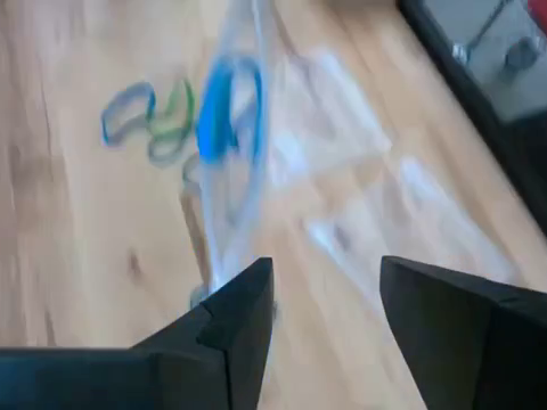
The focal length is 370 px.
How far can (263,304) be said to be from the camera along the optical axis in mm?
88

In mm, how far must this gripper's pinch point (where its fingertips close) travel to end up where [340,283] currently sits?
236

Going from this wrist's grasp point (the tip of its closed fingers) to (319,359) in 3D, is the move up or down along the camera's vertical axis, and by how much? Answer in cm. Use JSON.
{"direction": "down", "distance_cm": 10.9}

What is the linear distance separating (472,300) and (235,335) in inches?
1.79

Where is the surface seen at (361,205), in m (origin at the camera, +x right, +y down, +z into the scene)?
(0.090, 0.001, 0.372)

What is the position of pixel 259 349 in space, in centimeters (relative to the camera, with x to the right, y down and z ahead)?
(-0.3, 3.3, 8.5)

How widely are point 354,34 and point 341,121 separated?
0.493ft

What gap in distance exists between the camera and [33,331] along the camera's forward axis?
0.939 ft

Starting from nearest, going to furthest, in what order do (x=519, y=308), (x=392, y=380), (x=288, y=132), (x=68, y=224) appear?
(x=519, y=308)
(x=392, y=380)
(x=68, y=224)
(x=288, y=132)

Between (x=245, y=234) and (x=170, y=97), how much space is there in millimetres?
173

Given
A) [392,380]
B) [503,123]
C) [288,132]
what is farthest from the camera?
[503,123]

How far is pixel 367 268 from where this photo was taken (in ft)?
1.127

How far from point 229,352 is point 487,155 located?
1.495 ft

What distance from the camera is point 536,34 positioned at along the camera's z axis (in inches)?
46.31

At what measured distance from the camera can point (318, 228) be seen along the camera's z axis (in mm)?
354

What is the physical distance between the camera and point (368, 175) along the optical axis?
1.277ft

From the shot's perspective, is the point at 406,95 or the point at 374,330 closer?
the point at 374,330

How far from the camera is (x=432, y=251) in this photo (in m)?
0.361

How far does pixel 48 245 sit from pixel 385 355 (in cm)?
30.0

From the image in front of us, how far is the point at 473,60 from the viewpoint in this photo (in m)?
1.572

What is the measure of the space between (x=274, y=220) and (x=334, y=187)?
7.5 centimetres

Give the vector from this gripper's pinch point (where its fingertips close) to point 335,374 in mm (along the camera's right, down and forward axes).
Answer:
(35, 120, 192)

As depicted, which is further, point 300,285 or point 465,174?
point 465,174

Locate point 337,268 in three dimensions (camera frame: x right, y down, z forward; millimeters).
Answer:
(60, 59, 340)

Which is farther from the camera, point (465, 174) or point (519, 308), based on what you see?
point (465, 174)

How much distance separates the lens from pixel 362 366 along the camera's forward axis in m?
0.306

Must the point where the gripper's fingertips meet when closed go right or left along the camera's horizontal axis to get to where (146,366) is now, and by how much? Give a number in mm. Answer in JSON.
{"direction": "left", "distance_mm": 30}
